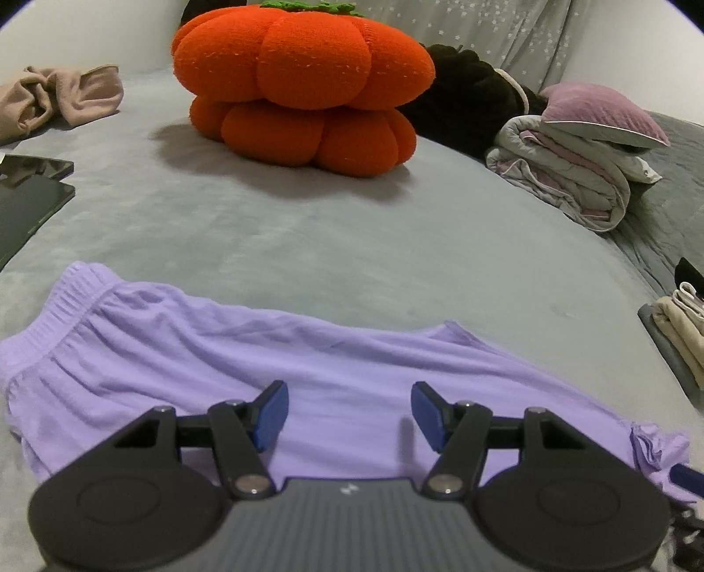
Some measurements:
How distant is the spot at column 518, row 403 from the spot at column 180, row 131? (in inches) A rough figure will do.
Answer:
Close to 22in.
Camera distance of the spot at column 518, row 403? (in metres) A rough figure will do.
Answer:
Roughly 0.20m.
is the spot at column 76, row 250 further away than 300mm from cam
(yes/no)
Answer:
No.
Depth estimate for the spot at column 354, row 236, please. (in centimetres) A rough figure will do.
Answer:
Close to 31cm.
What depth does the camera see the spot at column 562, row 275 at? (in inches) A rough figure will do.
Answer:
About 17in from the camera.
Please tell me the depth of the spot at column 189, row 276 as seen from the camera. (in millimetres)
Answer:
It's 207mm away.
